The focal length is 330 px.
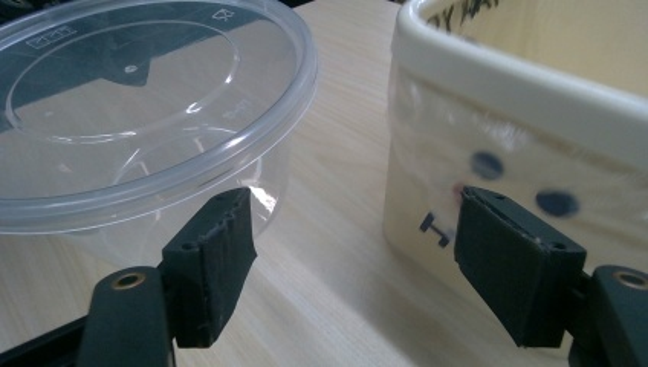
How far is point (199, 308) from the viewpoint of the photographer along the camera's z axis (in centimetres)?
6.8

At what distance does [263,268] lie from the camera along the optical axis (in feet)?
0.74

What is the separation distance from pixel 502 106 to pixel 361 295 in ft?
0.47

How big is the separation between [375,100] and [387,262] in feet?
0.63

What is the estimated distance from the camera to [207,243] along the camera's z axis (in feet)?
0.22

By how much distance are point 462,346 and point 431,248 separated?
0.188 feet

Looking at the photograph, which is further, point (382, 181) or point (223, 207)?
point (382, 181)

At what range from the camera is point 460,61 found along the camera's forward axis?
114 millimetres

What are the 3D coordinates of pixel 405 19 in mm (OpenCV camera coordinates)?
(33, -66, 132)

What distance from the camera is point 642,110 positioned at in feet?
0.30

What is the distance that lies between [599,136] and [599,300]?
0.203ft

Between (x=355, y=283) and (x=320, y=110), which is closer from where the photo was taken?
(x=355, y=283)

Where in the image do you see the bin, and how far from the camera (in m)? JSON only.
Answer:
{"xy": [518, 92], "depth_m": 0.107}

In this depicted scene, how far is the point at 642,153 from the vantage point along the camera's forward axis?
93 mm

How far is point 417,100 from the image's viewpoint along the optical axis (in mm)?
136

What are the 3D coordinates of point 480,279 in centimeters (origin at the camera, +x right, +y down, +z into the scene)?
(4.1, 2.5, 8.6)

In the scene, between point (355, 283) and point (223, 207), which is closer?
point (223, 207)

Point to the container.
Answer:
(138,98)

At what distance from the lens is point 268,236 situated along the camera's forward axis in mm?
242
